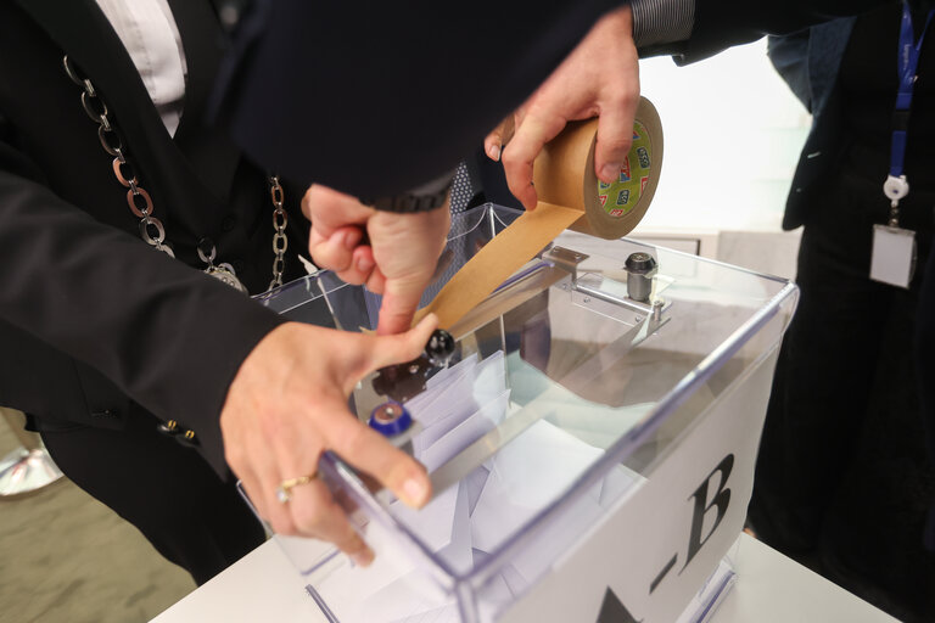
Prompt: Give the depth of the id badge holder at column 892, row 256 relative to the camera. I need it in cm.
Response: The depth is 92.9cm.

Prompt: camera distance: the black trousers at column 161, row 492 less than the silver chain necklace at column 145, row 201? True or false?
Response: False

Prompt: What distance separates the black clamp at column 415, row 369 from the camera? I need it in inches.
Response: About 22.9in from the camera.

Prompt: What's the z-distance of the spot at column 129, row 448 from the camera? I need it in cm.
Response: Somewhere near 83.9cm.

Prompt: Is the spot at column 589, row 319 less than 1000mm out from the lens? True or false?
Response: True

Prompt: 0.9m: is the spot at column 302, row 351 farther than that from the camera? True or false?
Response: False

